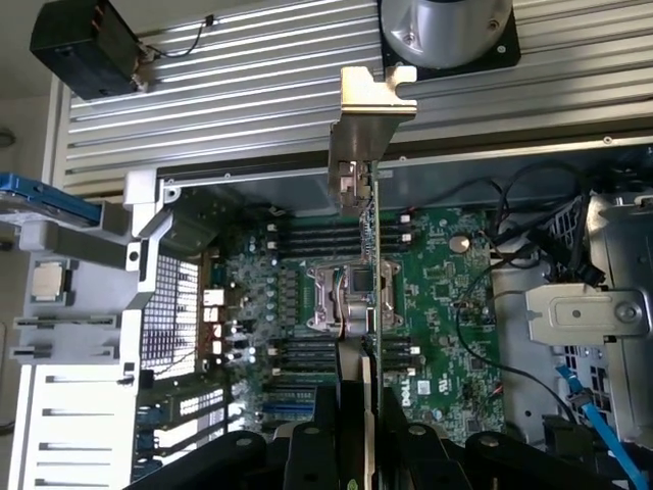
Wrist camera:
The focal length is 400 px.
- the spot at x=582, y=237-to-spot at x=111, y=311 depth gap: 18.2 cm
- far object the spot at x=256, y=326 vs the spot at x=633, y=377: The spot at x=256, y=326
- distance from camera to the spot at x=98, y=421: 49.0 cm
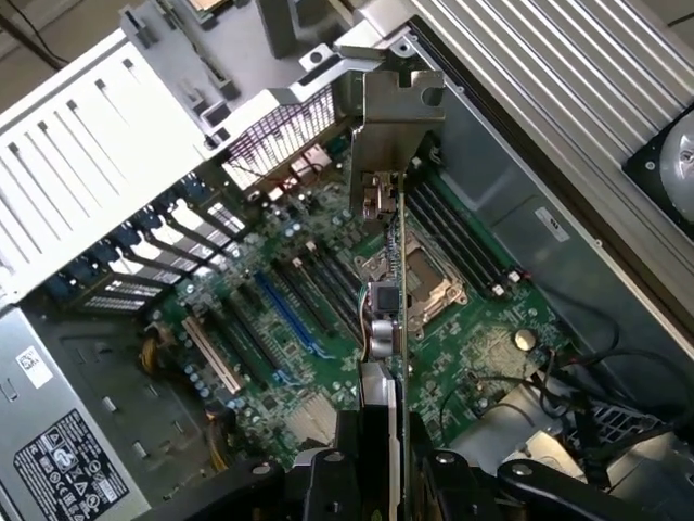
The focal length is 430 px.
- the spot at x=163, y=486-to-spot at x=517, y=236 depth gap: 9.7 cm
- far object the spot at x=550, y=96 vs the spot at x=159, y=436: The spot at x=550, y=96
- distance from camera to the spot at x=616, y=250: 27.4 cm
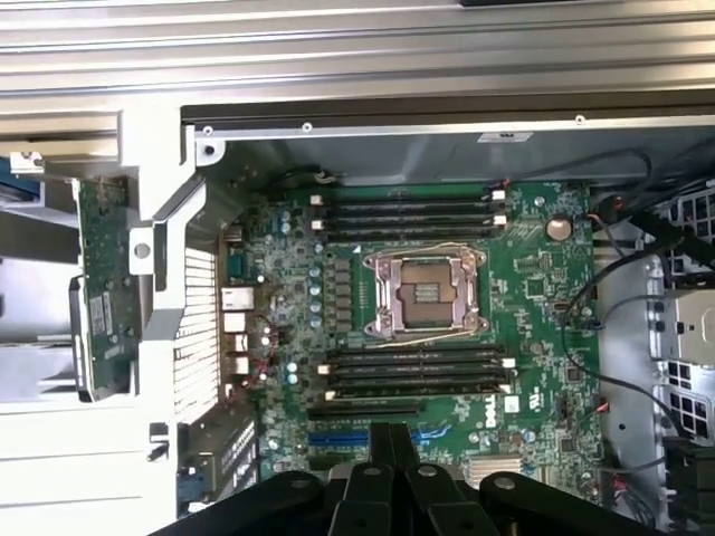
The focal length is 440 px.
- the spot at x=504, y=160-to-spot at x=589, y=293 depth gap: 5.9 cm
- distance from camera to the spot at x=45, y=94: 39.2 cm
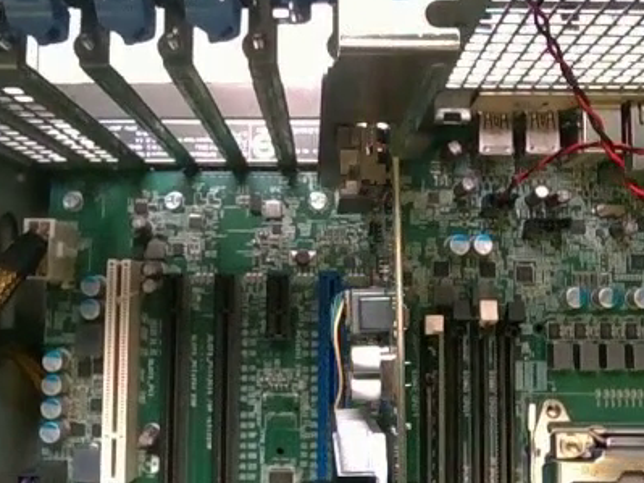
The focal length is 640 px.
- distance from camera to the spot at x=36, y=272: 23.3 cm
